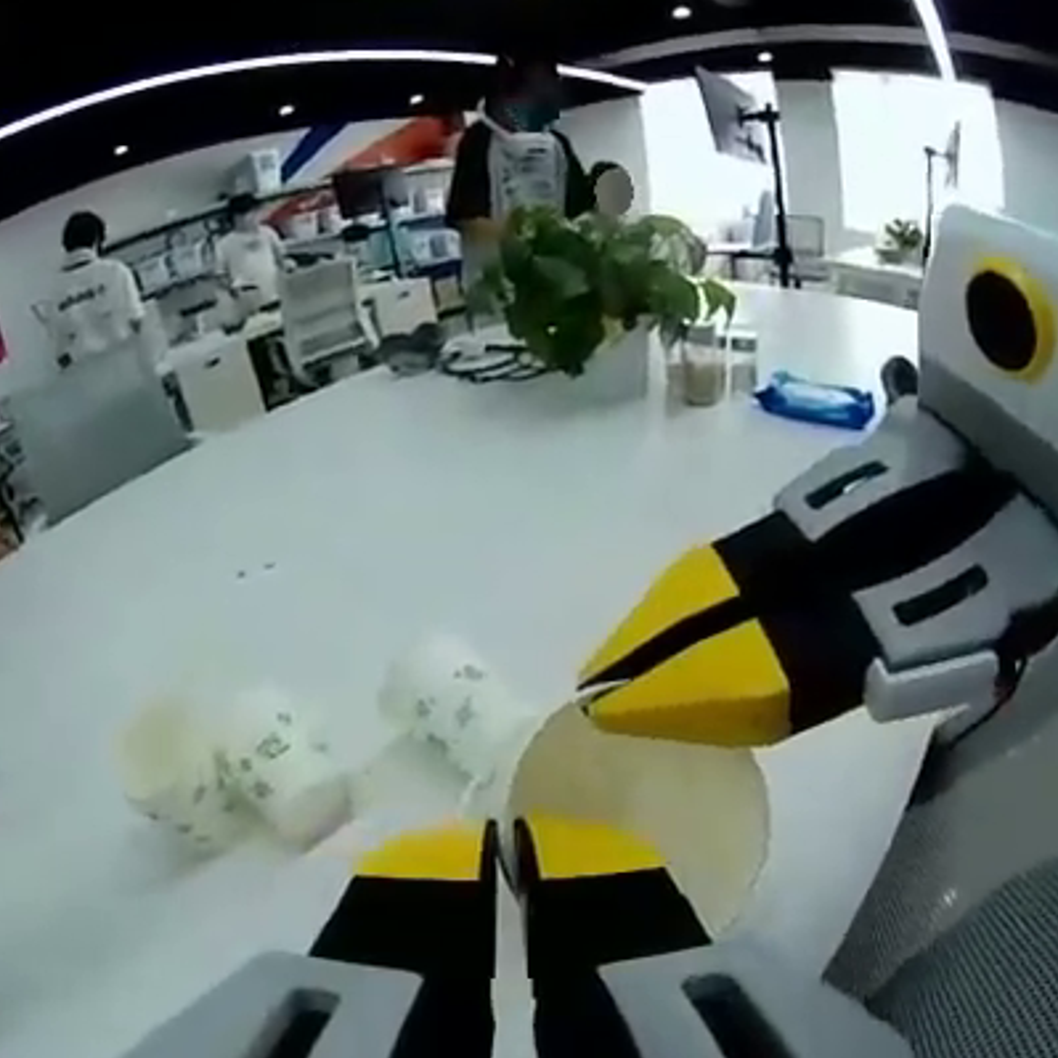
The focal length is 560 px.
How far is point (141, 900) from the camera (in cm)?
25.9
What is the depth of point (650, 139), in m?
4.588
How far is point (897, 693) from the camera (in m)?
0.092
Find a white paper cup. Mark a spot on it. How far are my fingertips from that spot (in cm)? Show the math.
Where the fingertips would meet: pixel (487, 768), depth: about 12.4 cm
White paper cup: pixel (446, 698), depth: about 31.3 cm
Forward = object depth - fingertip depth = 31.3 - 12.4 = 18.9 cm
Right of the fingertips: about -2.7 cm
Down from the fingertips: about 3.4 cm
Total distance = sqrt(forward^2 + right^2 + down^2) = sqrt(18.9^2 + (-2.7)^2 + 3.4^2) = 19.4 cm
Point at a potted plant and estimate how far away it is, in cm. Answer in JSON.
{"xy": [582, 287], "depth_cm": 68.5}
